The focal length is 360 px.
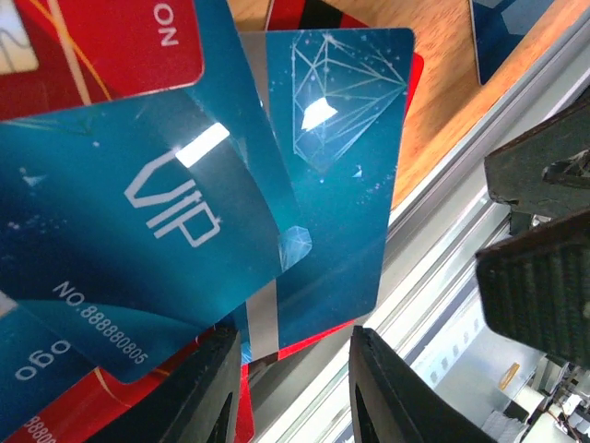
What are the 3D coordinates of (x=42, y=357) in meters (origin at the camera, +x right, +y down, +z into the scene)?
(-0.046, 0.026, 0.066)

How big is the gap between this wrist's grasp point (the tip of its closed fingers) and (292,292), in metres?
0.014

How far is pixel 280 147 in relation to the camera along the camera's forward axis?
0.077 metres

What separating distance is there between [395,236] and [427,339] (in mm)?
69

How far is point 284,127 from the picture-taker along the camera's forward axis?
7.6 cm

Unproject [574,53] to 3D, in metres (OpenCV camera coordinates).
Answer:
(0.141, -0.082, 0.178)

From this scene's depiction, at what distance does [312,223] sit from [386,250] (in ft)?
0.246

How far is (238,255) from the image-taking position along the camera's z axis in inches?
3.28

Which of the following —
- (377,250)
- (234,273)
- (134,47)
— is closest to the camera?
(134,47)

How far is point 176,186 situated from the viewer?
0.221 feet

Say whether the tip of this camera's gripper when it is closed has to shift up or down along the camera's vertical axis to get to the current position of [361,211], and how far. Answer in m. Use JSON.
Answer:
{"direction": "up", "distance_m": 0.036}

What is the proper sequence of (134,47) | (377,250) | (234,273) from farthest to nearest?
1. (377,250)
2. (234,273)
3. (134,47)

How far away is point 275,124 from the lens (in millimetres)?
74

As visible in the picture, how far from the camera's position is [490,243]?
7.63 inches

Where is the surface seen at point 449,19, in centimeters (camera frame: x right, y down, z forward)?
(4.4, -5.6, 10.0)

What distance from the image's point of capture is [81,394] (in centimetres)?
7.6

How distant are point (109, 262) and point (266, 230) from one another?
34 millimetres

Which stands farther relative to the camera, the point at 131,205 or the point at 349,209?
the point at 349,209

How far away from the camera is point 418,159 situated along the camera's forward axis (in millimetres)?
120

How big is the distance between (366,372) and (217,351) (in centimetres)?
3.3

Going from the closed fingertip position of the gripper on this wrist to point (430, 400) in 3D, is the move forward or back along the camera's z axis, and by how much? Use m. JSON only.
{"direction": "back", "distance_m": 0.036}

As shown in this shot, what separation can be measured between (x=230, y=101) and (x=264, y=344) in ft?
0.224

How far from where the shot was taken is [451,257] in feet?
0.557

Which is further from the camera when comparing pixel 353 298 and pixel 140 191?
pixel 353 298

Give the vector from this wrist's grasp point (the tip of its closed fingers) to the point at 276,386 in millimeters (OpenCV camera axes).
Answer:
(-7, 32, 46)

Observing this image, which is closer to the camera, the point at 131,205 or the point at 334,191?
the point at 131,205

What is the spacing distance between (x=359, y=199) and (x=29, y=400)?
84 millimetres
